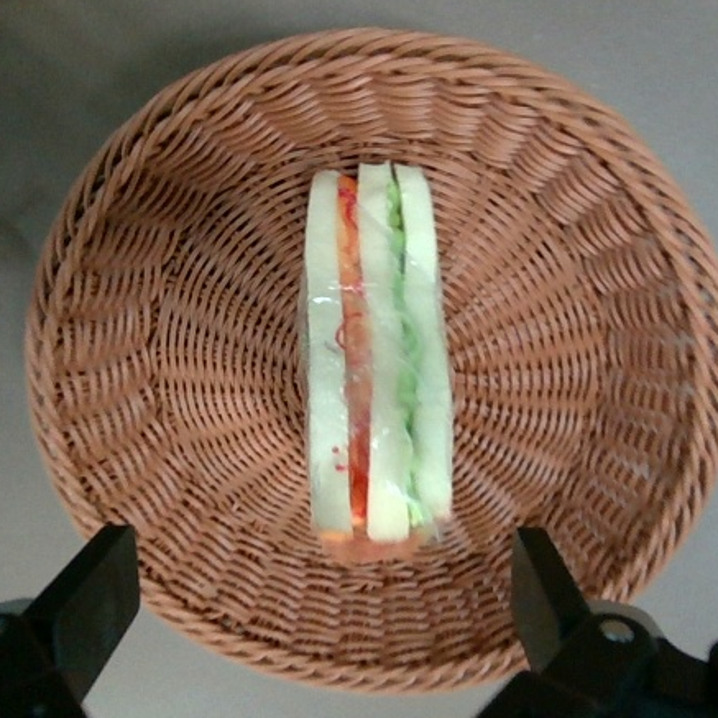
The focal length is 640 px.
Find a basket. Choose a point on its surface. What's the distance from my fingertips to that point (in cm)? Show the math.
Where the fingertips would meet: pixel (330, 536), depth ≈ 16.3 cm
Basket: pixel (160, 308), depth ≈ 30.4 cm
Ahead = object depth − fingertip depth = 30.4 − 16.3 = 14.1 cm
Right of the fingertips ≈ -9.2 cm
Down from the fingertips ≈ -6.4 cm
Distance = √(ahead² + right² + down²) = √(14.1² + (-9.2)² + (-6.4)²) = 18.0 cm
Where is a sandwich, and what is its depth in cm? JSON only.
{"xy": [375, 365], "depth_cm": 21.6}
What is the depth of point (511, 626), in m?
0.30
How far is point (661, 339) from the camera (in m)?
0.27
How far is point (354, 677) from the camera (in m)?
0.30
